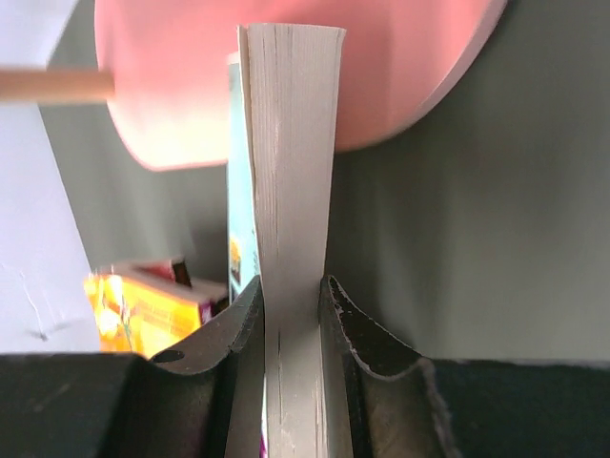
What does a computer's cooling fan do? It moves air to carry heat away from the computer's parts.
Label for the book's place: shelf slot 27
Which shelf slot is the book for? Slot 27
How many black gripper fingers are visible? Two
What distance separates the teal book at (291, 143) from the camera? about 11.9 cm
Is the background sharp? No, the background looks soft and blurry.
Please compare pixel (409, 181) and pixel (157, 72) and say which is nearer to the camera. pixel (409, 181)
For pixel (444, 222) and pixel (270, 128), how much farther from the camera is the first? about 7.6 cm
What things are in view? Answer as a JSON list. ["book", "gripper fingers", "pink rounded object", "tan rod", "yellow-orange item", "grey surface", "white surface"]
